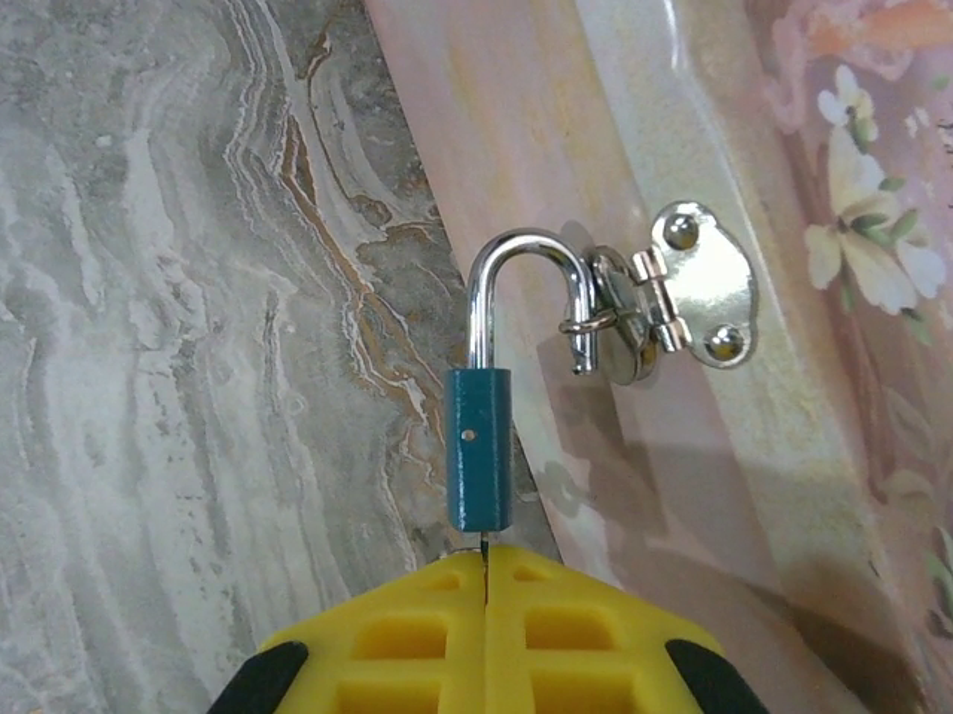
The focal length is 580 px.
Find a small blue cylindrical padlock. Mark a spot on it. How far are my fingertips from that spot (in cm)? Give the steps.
Where the fingertips would meet: pixel (485, 577), depth: about 9.4 cm
Small blue cylindrical padlock: pixel (478, 415), depth: about 8.7 cm
Ahead = object depth - fingertip depth = 8.7 - 9.4 = -0.7 cm
Right of the fingertips: about -0.1 cm
Down from the fingertips: about -2.7 cm
Total distance = sqrt(ahead^2 + right^2 + down^2) = sqrt((-0.7)^2 + (-0.1)^2 + (-2.7)^2) = 2.8 cm
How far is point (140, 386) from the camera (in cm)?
11.4
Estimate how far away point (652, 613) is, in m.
0.069
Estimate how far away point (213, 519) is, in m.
0.116
